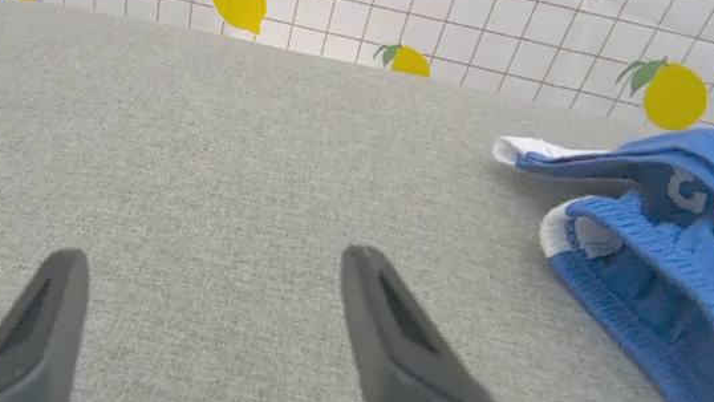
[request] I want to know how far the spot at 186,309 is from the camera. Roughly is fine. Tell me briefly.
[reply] Close to 21 cm.
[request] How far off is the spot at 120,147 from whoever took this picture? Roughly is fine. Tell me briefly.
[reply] 28 cm from the camera.
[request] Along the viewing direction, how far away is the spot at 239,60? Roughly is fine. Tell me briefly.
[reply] Estimated at 39 cm.
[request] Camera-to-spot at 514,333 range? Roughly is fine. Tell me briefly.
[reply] Approximately 24 cm.
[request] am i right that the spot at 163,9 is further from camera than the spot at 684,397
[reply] Yes
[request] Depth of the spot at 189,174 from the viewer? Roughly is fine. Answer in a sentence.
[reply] The spot at 189,174 sits about 28 cm away.
